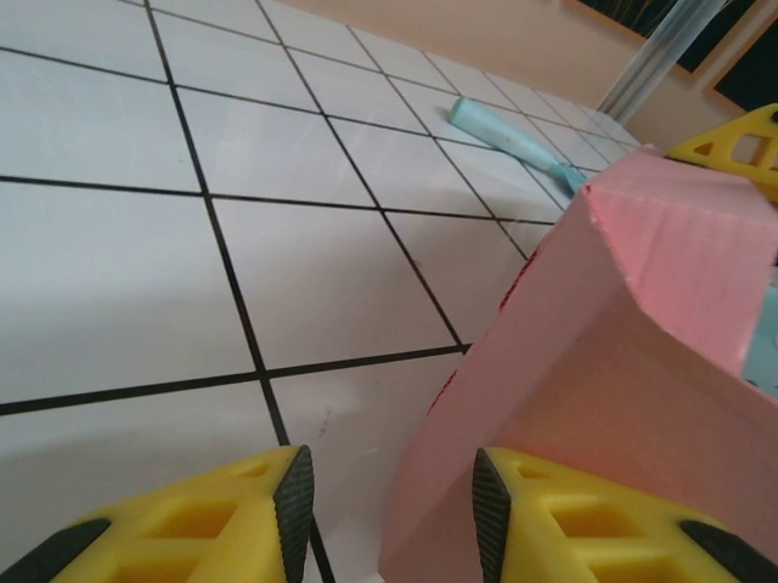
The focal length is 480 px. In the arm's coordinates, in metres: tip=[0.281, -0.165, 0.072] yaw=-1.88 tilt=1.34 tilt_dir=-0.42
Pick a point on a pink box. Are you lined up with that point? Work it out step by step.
Pink box: at (608, 364)
Going straight down, the gripper lands at: (290, 577)
Gap right in the image ~ 0.017 m
Gap up in the image ~ 0.000 m
Image right, in the arm's axes = (cos(yaw), sin(yaw)) = (cos(-1.88), sin(-1.88)) = (-0.304, -0.953)
Image up, in the arm's axes = (-sin(yaw), cos(yaw)) = (0.953, -0.304)
Move = gap right * image right + gap up * image up = 0.017 * (-0.304, -0.953) + 0.000 * (0.953, -0.304) = (-0.005, -0.016) m
Target = tip + move = (0.281, -0.165) + (-0.005, -0.016) = (0.276, -0.181) m
Distance to move = sqrt((-0.005)**2 + (-0.016)**2) = 0.017 m
Lined up (within 0.02 m)? 0.017 < 0.02, so yes
